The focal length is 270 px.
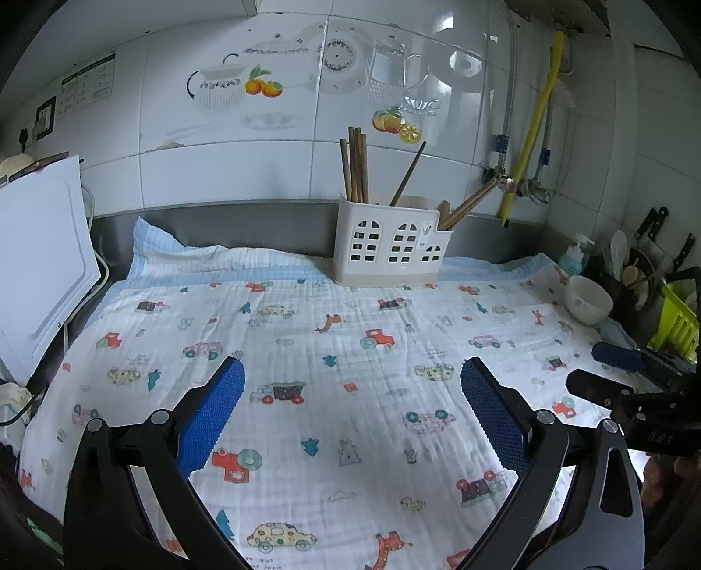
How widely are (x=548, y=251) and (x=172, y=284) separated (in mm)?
885

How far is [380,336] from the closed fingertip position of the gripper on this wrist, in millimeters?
220

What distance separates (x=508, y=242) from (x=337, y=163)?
45.8 centimetres

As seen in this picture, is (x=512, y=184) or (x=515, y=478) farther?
(x=512, y=184)

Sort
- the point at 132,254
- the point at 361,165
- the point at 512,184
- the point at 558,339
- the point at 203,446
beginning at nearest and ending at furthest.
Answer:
the point at 203,446
the point at 361,165
the point at 558,339
the point at 132,254
the point at 512,184

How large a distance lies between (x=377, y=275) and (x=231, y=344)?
25.1cm

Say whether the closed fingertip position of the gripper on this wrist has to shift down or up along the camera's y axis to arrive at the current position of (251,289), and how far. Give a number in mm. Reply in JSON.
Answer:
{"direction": "up", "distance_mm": 25}

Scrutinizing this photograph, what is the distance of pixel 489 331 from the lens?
1.226 feet

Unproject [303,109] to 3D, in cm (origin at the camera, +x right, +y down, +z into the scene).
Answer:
(-8.3, -29.0, 37.9)

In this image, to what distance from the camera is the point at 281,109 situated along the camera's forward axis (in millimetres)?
370

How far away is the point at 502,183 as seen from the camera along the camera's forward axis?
0.465 meters

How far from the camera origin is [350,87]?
0.374m

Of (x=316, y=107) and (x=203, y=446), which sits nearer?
(x=203, y=446)

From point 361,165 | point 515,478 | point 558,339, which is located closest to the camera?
point 515,478

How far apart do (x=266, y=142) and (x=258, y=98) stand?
81mm

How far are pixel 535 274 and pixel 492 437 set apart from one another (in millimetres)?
599

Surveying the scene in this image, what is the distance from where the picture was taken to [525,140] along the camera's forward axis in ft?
1.587

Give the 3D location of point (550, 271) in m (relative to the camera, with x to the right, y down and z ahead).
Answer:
(0.457, -0.027, 0.507)

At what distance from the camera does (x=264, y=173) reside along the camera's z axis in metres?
0.422

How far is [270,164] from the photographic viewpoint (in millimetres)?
417

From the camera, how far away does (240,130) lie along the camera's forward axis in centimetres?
37.0

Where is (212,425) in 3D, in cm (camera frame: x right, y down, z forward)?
(-4.9, 5.0, 7.6)

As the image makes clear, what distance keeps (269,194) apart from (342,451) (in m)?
0.412

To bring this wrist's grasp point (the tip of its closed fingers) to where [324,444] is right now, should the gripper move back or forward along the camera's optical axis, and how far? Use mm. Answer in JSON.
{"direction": "forward", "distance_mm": 79}

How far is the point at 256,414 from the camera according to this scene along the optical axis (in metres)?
0.225

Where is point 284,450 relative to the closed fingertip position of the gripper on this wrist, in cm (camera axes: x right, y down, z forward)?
(-6.0, 11.1, 6.7)

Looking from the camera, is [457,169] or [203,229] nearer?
[203,229]
